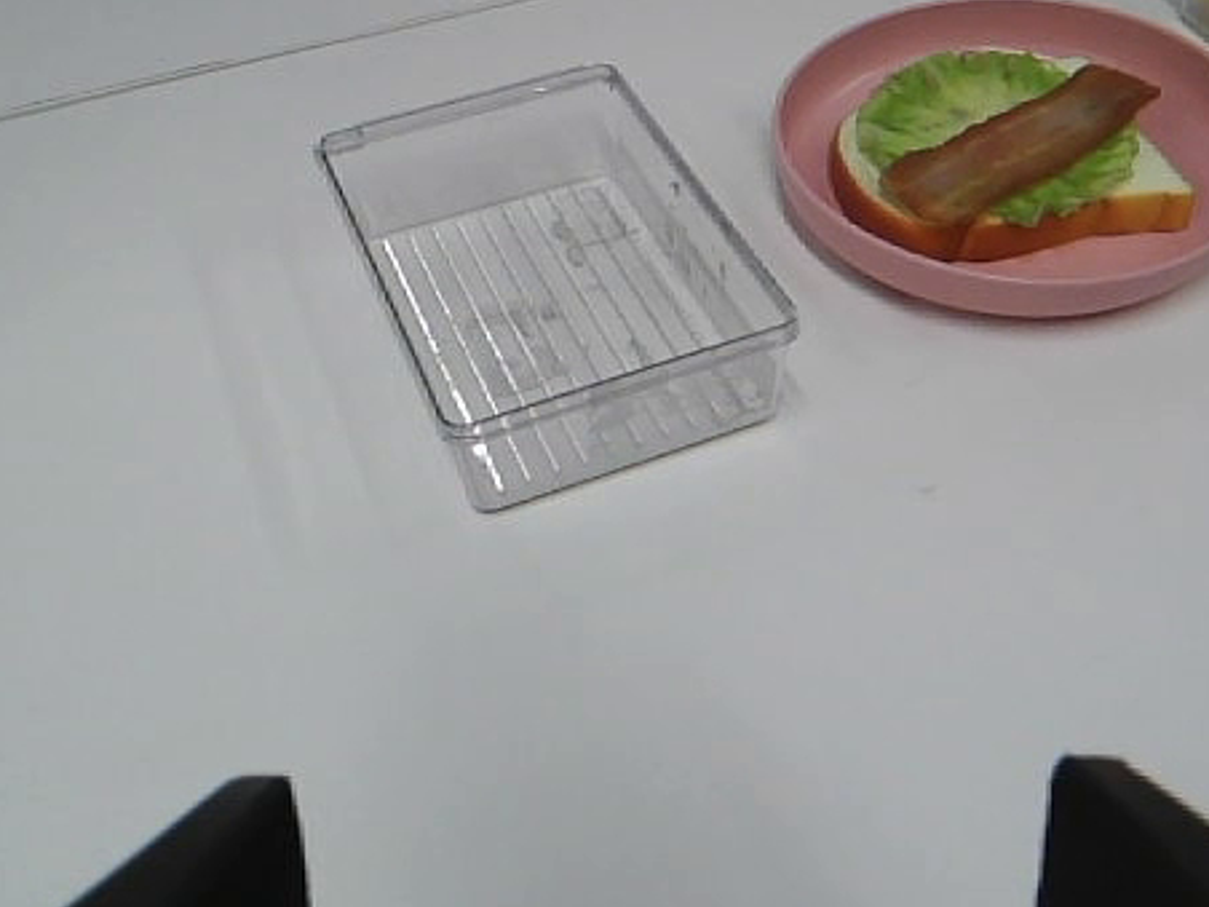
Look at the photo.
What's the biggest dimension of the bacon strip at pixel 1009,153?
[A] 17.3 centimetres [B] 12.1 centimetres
B
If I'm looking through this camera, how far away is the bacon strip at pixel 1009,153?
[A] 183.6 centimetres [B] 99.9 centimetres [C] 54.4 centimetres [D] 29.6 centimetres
C
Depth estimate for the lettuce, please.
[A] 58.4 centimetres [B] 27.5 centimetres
A
